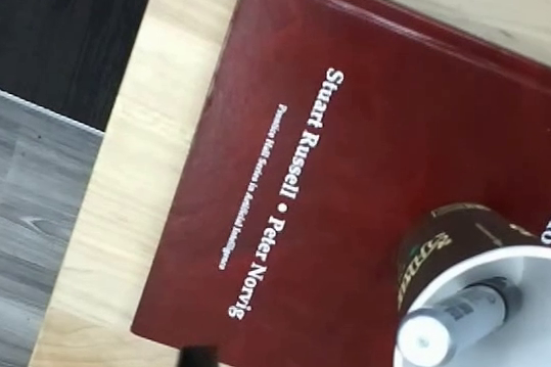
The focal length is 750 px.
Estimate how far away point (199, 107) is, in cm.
38.2
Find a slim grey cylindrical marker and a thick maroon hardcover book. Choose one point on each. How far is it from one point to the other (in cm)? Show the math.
Slim grey cylindrical marker: pixel (468, 321), depth ≈ 26.2 cm
Thick maroon hardcover book: pixel (412, 151), depth ≈ 35.3 cm
Difference across the image ≈ 7.7 cm
Depth difference = 35.3 − 26.2 = 9.1 cm
Distance = √(difference across the image² + depth difference²) = √(7.7² + 9.1²) = 11.9 cm
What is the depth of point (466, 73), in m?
0.339
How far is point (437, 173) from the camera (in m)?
0.357
